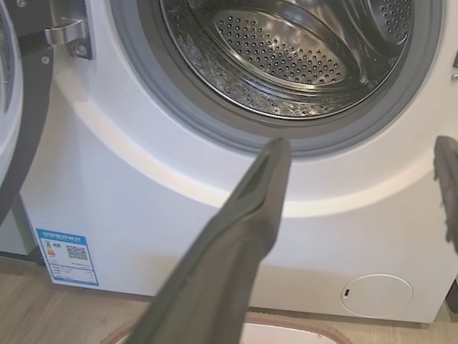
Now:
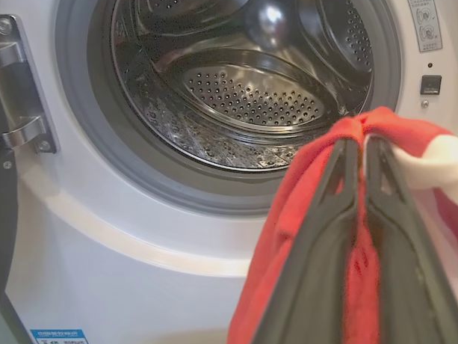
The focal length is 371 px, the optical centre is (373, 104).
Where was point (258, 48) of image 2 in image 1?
[293, 0]
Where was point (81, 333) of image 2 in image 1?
[83, 240]
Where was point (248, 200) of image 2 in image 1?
[265, 140]
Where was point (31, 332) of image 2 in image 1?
[37, 231]
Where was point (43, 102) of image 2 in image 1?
[87, 7]
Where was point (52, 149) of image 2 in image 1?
[88, 56]
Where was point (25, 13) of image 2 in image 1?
out of view
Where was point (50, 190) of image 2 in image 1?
[79, 95]
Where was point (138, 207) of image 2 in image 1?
[160, 128]
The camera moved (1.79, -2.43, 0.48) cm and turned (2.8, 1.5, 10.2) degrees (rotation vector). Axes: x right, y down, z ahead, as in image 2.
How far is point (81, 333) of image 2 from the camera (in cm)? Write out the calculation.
Match in image 1: (83, 240)
Lens distortion: too large to triangulate
Depth by eye ≈ 47.0 cm
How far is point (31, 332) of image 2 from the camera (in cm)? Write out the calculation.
Match in image 1: (37, 231)
Lens distortion: too large to triangulate
Depth by eye ≈ 46.1 cm
